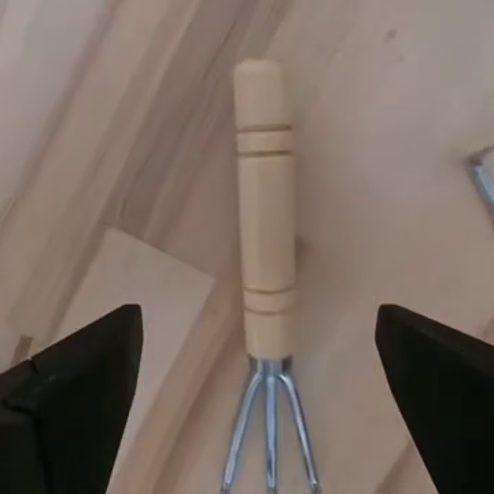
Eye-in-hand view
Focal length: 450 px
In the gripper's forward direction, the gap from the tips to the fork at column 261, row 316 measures 1.2in.
